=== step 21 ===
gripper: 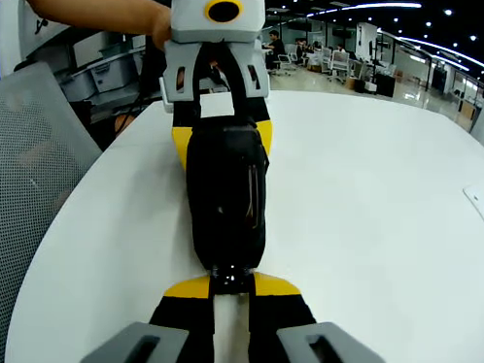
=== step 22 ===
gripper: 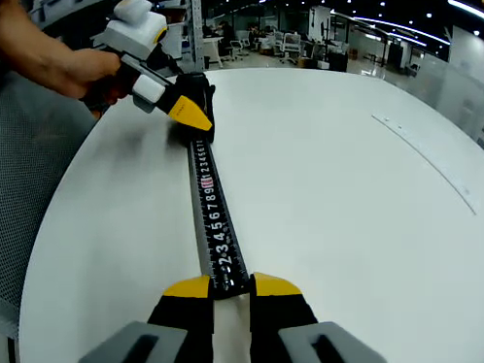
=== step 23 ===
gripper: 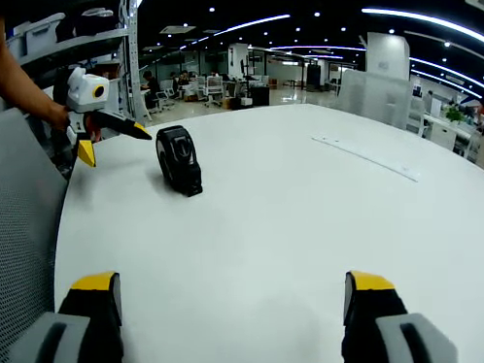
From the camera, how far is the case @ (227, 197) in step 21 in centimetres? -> 10.7
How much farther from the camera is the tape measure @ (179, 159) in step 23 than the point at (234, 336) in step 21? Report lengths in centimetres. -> 17.6
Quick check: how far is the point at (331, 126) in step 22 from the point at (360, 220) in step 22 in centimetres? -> 19.3
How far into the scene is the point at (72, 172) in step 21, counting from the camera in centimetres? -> 22.6
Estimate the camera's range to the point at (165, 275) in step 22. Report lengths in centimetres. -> 13.5
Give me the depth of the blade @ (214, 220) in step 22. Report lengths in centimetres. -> 15.6
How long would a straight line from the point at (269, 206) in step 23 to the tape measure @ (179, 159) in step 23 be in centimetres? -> 13.9
